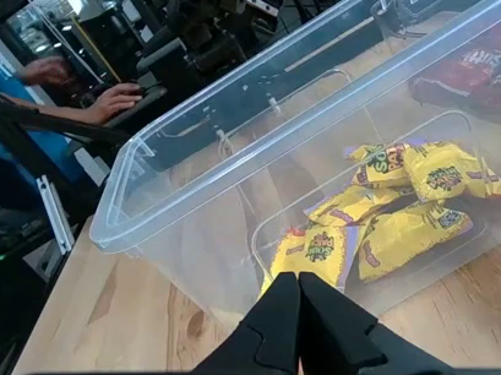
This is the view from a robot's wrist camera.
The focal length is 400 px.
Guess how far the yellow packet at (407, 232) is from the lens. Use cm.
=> Roughly 22.5 centimetres from the viewpoint.
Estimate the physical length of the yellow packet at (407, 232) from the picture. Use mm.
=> Roughly 57 millimetres at its longest.
